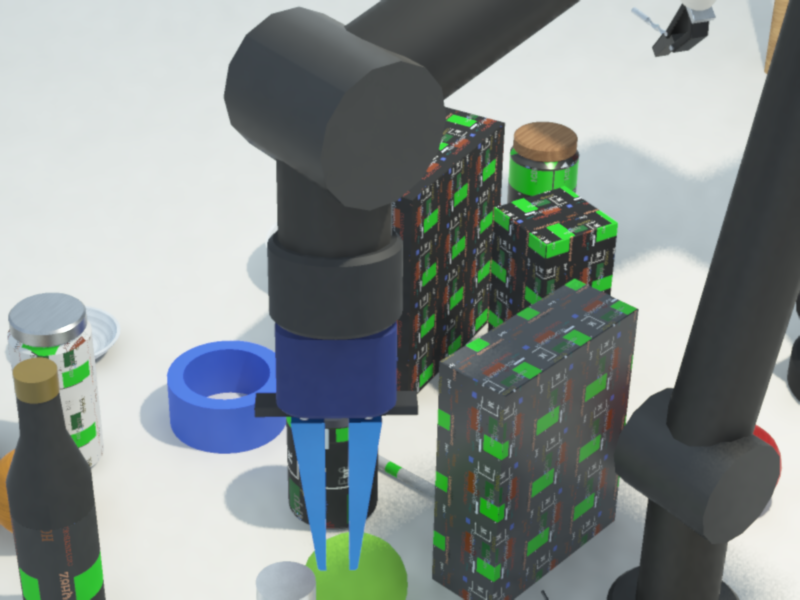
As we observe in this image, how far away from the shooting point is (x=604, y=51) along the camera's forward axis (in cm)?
212.0

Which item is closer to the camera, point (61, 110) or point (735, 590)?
point (735, 590)

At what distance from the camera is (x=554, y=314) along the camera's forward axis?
1.201m

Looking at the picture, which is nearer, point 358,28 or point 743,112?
point 358,28

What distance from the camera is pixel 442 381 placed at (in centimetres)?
115.4

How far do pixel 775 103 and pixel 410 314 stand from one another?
1.586ft

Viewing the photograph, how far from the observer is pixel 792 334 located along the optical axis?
1560mm

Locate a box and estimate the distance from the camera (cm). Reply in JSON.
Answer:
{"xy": [530, 441], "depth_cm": 116.4}

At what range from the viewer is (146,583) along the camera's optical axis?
1.251 metres

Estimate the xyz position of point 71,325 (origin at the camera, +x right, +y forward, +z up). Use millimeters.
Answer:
(-262, 1286, -20)

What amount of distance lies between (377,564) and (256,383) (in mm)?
322

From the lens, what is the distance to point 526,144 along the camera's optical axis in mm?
1575

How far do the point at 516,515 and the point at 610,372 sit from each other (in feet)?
0.426

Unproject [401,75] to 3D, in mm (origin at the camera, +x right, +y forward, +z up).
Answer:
(1, 774, 108)

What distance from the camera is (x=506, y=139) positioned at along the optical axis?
1.901 meters

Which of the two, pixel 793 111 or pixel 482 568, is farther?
pixel 482 568

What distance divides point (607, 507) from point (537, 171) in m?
0.405

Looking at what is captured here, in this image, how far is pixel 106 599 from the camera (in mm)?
1235
